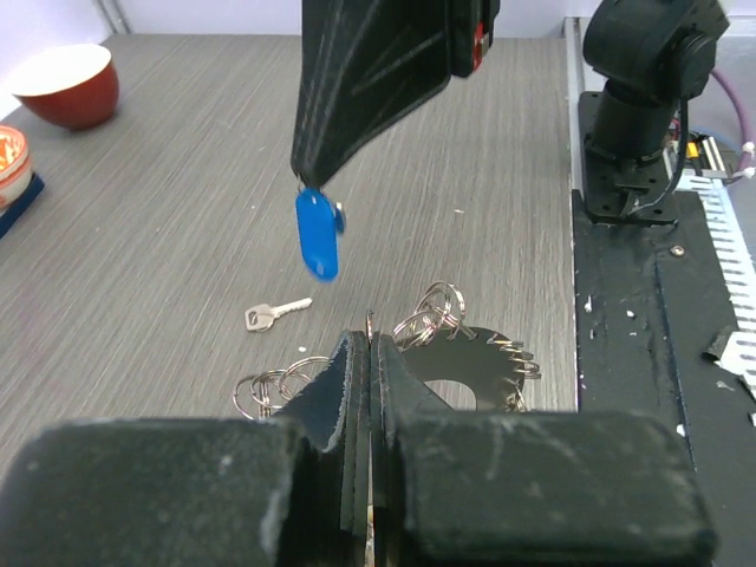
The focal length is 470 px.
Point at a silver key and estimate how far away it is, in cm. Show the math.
Pixel: (261, 318)
Edges: (246, 324), (311, 298)
Span in the image = sqrt((311 - 246)**2 + (324 - 298)**2) = 70 px
Physical span ~ 5.3 cm
Depth = focal length * physical span / span in the image = 470 * 5.3 / 70 = 35.6 cm
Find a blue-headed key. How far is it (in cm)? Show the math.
Pixel: (319, 217)
Edges: (317, 190), (328, 280)
Span in the image = sqrt((328 - 317)**2 + (280 - 190)**2) = 91 px
Physical span ~ 3.8 cm
Depth = focal length * physical span / span in the image = 470 * 3.8 / 91 = 19.6 cm
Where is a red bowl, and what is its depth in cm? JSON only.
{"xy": [56, 91], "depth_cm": 49.3}
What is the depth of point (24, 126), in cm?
57.4
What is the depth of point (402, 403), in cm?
8.8
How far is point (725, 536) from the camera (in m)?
0.24
